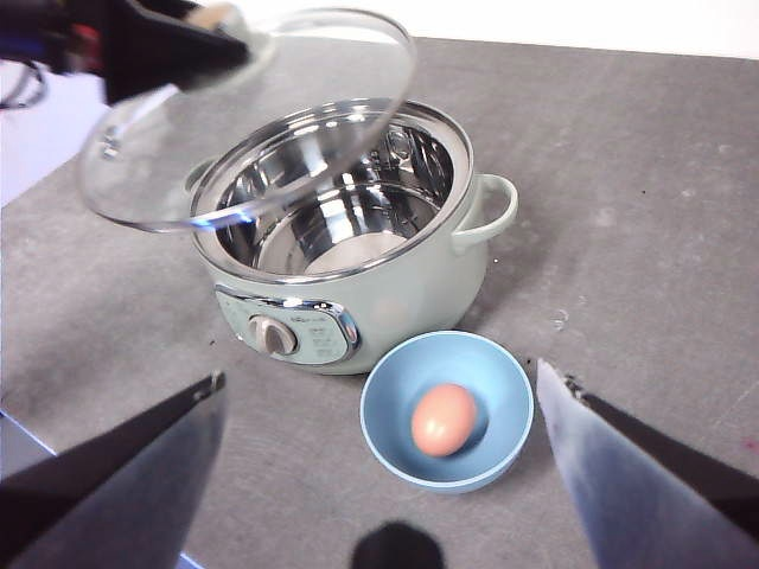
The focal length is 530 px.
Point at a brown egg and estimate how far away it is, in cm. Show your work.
Position in the image: (445, 417)
Edge pixels: (423, 453), (462, 388)
Size in pixels = √((462 − 423)² + (453 − 388)²) = 76 px
Physical size ≈ 5.5 cm
Distance from the camera = focal length × physical size ÷ size in pixels = 530 × 5.5 ÷ 76 = 38.4 cm
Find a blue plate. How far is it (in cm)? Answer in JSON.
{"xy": [391, 415], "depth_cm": 40.3}
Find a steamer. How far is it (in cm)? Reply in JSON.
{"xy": [409, 286], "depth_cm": 38.2}
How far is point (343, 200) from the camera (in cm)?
52.7
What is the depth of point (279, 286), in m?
0.365
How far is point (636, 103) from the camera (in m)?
0.643
